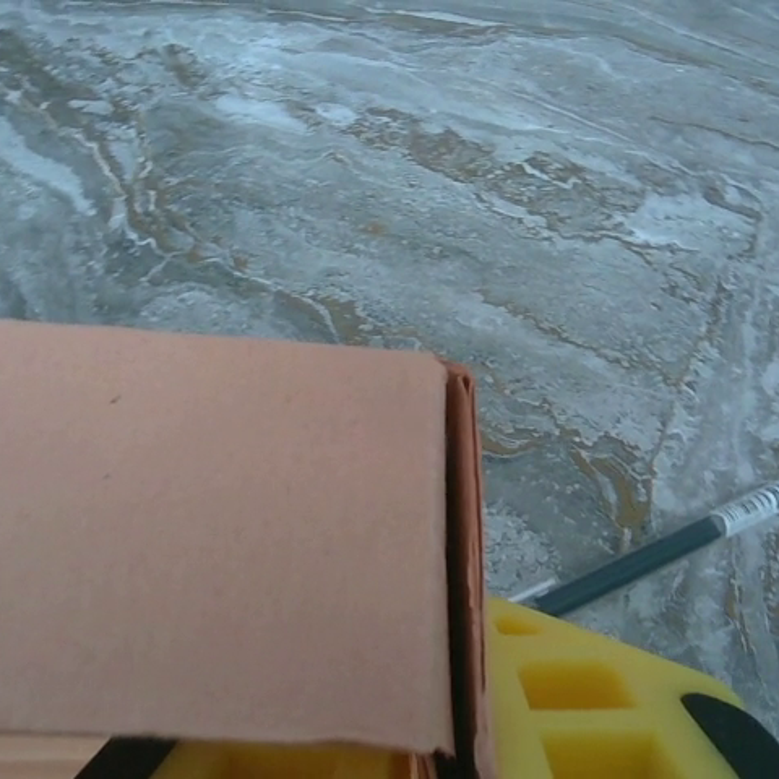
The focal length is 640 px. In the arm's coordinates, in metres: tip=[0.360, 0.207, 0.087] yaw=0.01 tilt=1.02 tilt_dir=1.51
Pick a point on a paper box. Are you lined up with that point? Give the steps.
Paper box: pixel (187, 536)
Where the gripper would land if lowered vertically: (439, 630)
Offset right in the picture ≈ -0.029 m
Offset up in the picture ≈ 0.001 m
Picture right, in the arm's axes = (cos(yaw), sin(yaw)) = (cos(0.01), sin(0.01)) = (1.000, 0.010)
Picture up, in the arm's axes = (-sin(yaw), cos(yaw)) = (-0.010, 1.000)
Move = offset right × picture right + offset up × picture up = -0.029 × (1.000, 0.010) + 0.001 × (-0.010, 1.000) = (-0.029, 0.001) m
Goal = tip + move = (0.360, 0.207) + (-0.029, 0.001) = (0.331, 0.208) m
Distance to move = √((-0.029)² + 0.001²) = 0.029 m
Lined up (within 0.02 m)? 0.029 ≥ 0.02, so no
